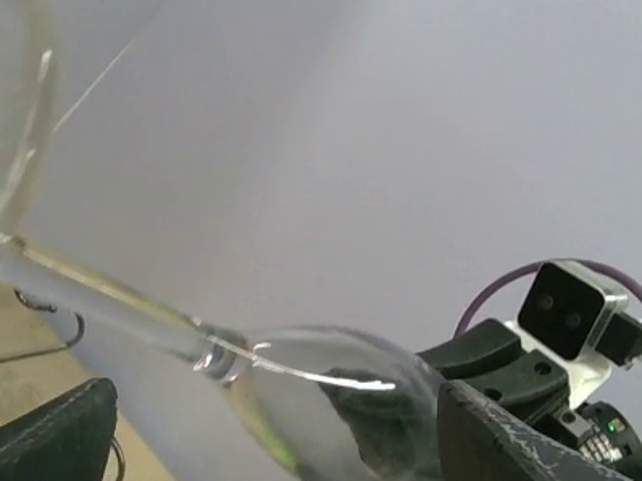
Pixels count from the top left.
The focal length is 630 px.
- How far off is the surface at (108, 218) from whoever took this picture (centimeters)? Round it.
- 93 cm
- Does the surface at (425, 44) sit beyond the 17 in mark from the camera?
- Yes
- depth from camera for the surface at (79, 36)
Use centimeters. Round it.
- 80 cm
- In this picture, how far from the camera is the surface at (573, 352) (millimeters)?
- 312 mm
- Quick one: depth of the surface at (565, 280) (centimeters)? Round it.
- 32 cm
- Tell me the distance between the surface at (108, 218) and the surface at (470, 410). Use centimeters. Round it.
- 88 cm
